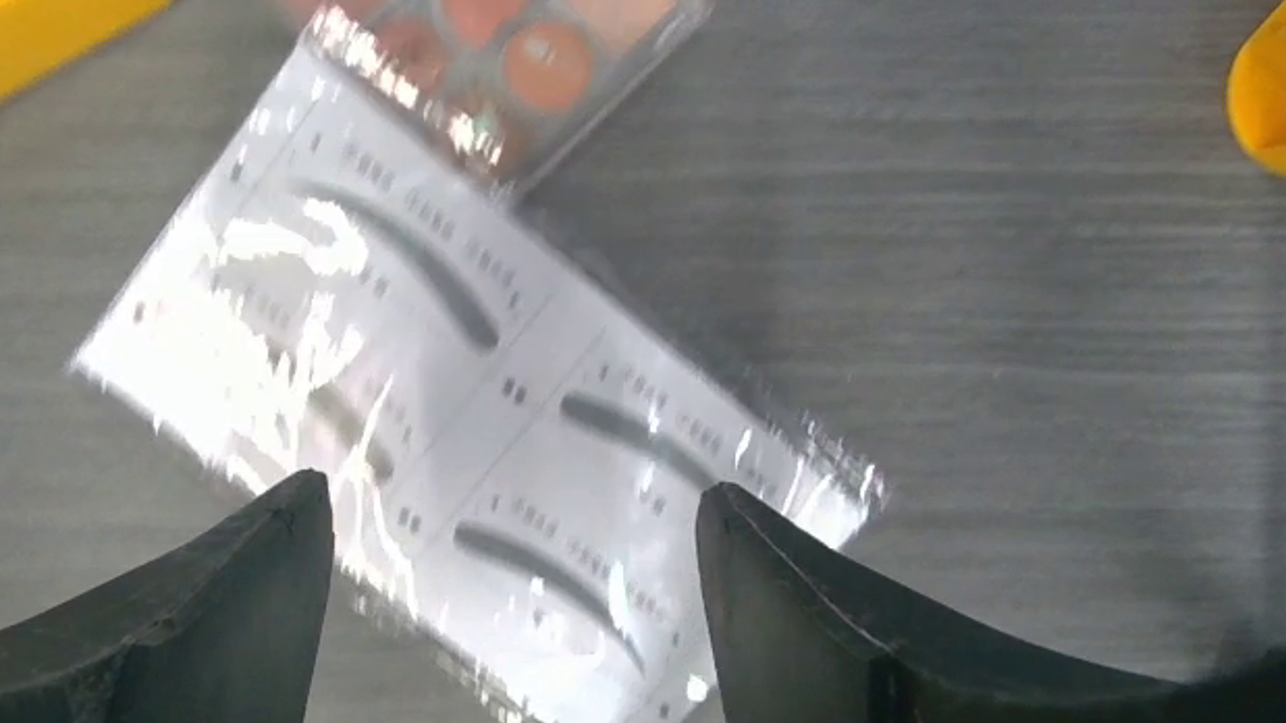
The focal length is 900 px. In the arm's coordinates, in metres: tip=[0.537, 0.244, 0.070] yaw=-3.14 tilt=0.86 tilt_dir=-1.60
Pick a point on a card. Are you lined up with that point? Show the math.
Card: pixel (470, 424)
Spot straight below the gripper: (506, 474)
Offset right in the image ≈ -0.007 m
Offset up in the image ≈ 0.011 m
Image right, in the arm's axes = (cos(yaw), sin(yaw)) = (cos(-3.14), sin(-3.14)) = (-1.000, -0.002)
Image up, in the arm's axes = (-sin(yaw), cos(yaw)) = (0.002, -1.000)
Move = offset right × image right + offset up × image up = -0.007 × (-1.000, -0.002) + 0.011 × (0.002, -1.000) = (0.007, -0.011) m
New position = tip + move = (0.537, 0.244) + (0.007, -0.011) = (0.544, 0.233) m
Length of the move = √(0.007² + (-0.011)²) = 0.013 m
Lined up (within 0.02 m)? 0.013 < 0.02, so yes
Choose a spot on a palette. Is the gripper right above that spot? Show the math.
Palette: pixel (491, 9)
Spot straight below the gripper: (506, 474)
Offset right in the image ≈ -0.003 m
Offset up in the image ≈ 0.097 m
Image right, in the arm's axes = (cos(yaw), sin(yaw)) = (cos(-3.14), sin(-3.14)) = (-1.000, -0.002)
Image up, in the arm's axes = (-sin(yaw), cos(yaw)) = (0.002, -1.000)
Move = offset right × image right + offset up × image up = -0.003 × (-1.000, -0.002) + 0.097 × (0.002, -1.000) = (0.003, -0.097) m
New position = tip + move = (0.537, 0.244) + (0.003, -0.097) = (0.540, 0.147) m
Length of the move = √(0.003² + (-0.097)²) = 0.097 m
Lined up (within 0.02 m)? 0.097 ≥ 0.02, so no
